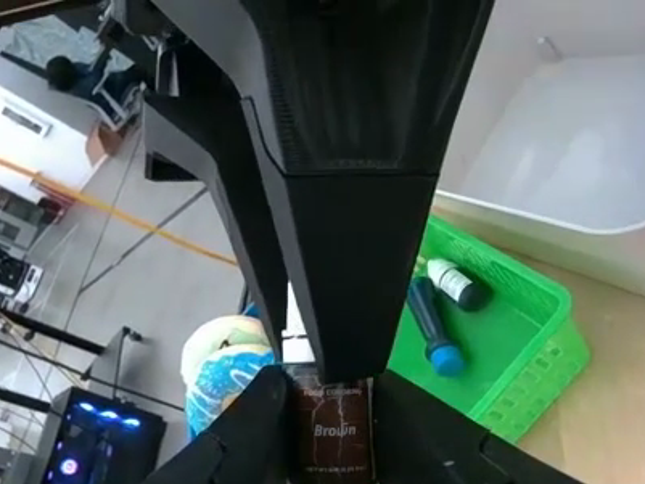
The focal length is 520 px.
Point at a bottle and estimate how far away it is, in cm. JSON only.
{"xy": [332, 407], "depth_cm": 9.4}
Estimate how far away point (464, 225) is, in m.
0.28
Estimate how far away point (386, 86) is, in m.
0.09
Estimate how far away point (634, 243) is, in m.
0.17
